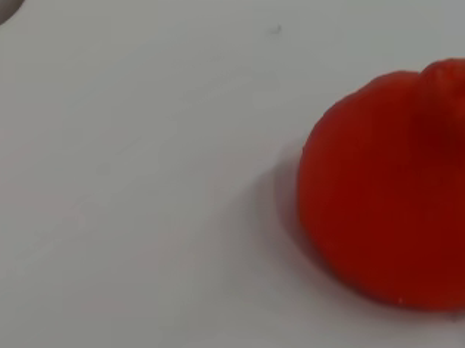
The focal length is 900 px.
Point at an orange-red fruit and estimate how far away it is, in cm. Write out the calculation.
Location: (430, 186)
Edges: (395, 72), (464, 310)
Span in pixels = √((464 - 395)² + (310 - 72)²) = 248 px
Real span ≈ 8.0 cm
Depth = focal length × real span / span in pixels = 900 × 8.0 / 248 = 29.0 cm
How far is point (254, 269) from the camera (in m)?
0.307
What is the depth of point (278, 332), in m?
0.293
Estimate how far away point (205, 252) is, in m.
0.309
